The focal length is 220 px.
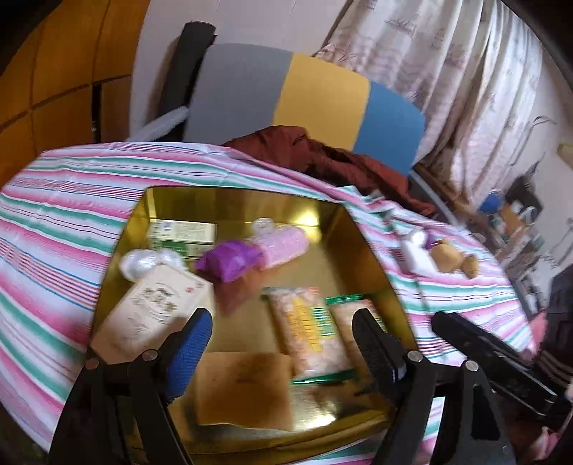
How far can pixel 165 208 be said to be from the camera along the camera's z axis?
0.810 ft

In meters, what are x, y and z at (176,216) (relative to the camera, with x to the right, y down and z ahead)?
(-0.135, -0.043, 0.259)

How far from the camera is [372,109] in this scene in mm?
788

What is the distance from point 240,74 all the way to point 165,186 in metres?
0.796

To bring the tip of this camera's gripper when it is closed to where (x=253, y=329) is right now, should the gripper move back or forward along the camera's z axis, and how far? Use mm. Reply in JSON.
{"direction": "forward", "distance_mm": 64}

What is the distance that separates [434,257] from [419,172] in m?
1.069

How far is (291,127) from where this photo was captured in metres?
0.550

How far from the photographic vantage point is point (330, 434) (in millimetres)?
137

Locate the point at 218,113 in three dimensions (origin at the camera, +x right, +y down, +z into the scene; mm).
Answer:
(-265, -576, 771)

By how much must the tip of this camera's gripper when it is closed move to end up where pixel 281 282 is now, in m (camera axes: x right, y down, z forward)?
(0.000, 0.001, 0.111)

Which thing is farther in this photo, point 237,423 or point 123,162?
point 123,162

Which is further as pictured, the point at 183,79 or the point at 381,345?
the point at 183,79

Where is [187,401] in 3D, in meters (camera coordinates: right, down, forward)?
(-0.073, 0.119, 0.131)

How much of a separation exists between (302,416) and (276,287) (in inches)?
5.36

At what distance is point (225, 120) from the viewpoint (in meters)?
0.791

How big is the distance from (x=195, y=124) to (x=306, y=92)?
0.490 meters

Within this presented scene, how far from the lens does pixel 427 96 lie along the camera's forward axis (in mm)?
781

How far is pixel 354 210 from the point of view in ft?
1.333

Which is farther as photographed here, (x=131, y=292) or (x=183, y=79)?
(x=183, y=79)

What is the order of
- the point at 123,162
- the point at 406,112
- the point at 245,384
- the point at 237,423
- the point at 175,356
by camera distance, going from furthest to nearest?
the point at 406,112, the point at 123,162, the point at 245,384, the point at 237,423, the point at 175,356

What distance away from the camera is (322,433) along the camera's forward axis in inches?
5.36

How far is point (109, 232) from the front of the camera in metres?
0.222

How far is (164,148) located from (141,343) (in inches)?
16.93

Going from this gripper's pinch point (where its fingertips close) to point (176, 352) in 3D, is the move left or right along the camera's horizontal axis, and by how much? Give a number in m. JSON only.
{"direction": "left", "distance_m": 0.041}

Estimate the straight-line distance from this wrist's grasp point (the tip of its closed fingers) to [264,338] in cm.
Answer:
7.7

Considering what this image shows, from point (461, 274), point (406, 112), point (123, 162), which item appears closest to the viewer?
point (123, 162)

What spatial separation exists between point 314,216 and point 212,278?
0.166 meters
